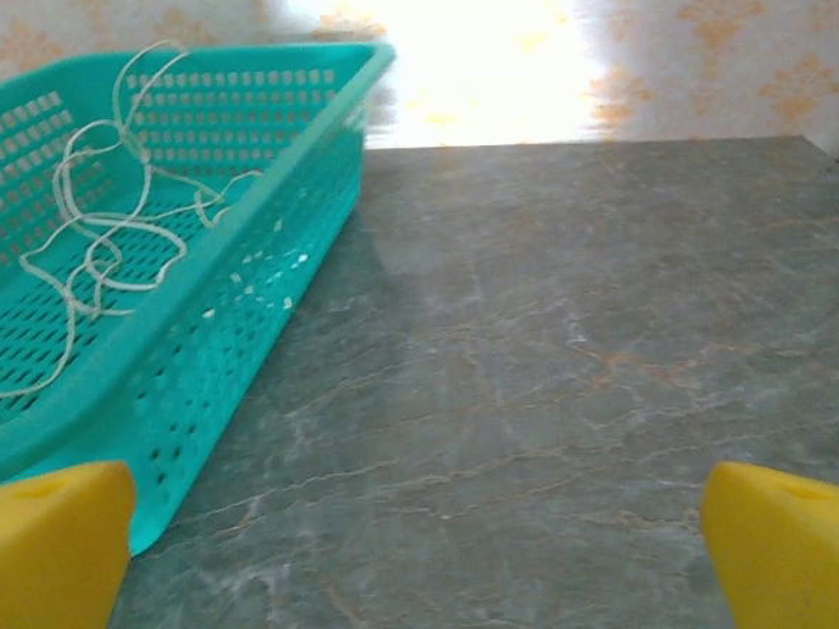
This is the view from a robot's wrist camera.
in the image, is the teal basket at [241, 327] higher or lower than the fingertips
higher
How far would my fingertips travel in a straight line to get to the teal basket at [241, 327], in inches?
6.4
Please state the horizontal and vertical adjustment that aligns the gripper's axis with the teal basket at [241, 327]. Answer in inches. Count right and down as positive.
[-2.9, 1.9]
